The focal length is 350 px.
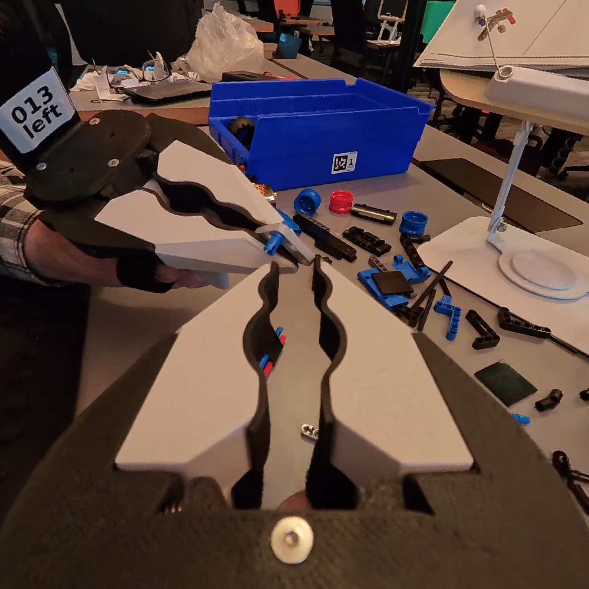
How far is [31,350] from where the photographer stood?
0.816 feet

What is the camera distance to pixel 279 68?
44.74 inches

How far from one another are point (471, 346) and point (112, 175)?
0.289m

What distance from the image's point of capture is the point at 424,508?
0.192 feet

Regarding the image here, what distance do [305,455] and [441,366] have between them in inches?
6.37

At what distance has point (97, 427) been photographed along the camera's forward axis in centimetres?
6.9

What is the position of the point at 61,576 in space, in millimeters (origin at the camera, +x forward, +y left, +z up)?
(46, 30, -37)

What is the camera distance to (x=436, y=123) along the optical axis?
2.358m

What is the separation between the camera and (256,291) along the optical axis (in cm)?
11.1

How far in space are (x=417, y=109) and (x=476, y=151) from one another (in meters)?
0.253

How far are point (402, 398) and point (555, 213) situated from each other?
56.2cm

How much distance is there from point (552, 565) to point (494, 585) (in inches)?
0.49

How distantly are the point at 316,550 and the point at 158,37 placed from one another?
1.253m

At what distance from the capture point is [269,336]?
0.890 feet

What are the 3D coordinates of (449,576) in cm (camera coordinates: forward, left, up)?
(4.5, -2.1, -3.7)

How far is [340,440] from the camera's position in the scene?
0.231ft

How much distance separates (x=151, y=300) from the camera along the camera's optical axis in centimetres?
32.2

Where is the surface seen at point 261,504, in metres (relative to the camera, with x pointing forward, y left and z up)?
(0.197, 0.018, -0.119)
